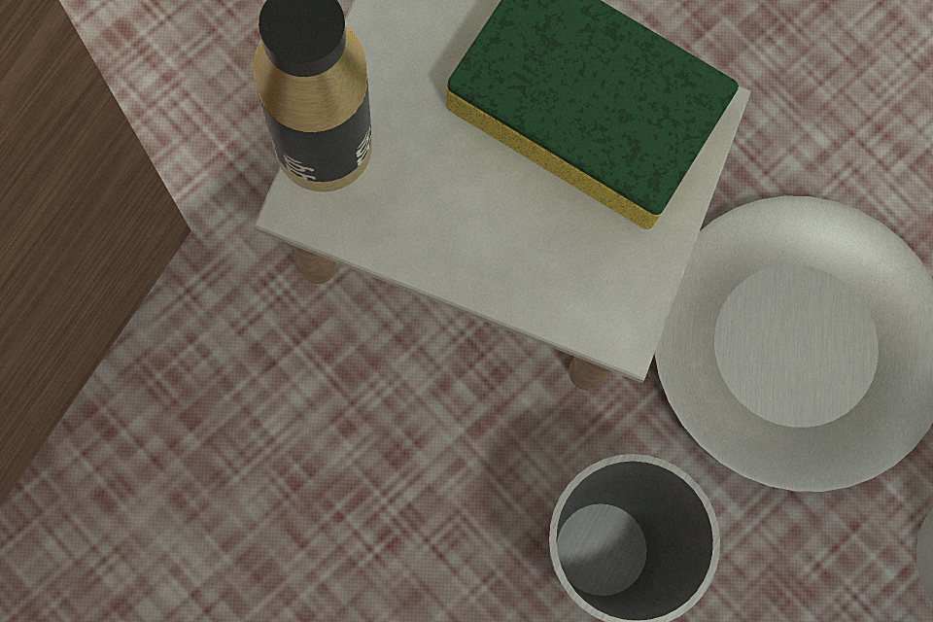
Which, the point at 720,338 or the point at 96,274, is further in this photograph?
the point at 720,338

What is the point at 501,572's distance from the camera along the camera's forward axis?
688mm

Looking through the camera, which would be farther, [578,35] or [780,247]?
[780,247]

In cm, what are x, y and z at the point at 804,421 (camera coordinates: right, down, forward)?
(16.9, 5.5, 70.6)

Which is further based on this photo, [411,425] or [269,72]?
[411,425]

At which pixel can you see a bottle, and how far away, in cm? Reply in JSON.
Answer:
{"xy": [313, 92], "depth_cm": 51.5}

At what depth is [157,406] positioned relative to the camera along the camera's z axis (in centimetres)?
69.8

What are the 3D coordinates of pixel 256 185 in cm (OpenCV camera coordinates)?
(-10.8, -6.4, 72.3)

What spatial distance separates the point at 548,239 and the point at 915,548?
25.1cm

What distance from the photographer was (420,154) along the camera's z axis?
626mm

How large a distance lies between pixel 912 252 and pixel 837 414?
91mm

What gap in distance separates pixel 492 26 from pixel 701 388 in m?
0.213

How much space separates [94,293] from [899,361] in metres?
0.393

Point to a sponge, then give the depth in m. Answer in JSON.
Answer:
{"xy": [591, 99], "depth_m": 0.602}

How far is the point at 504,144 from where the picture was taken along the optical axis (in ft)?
2.054

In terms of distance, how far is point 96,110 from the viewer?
51.7 centimetres

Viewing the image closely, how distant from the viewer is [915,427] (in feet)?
2.284

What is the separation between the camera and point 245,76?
28.92 inches

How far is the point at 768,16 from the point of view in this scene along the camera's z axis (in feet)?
2.473
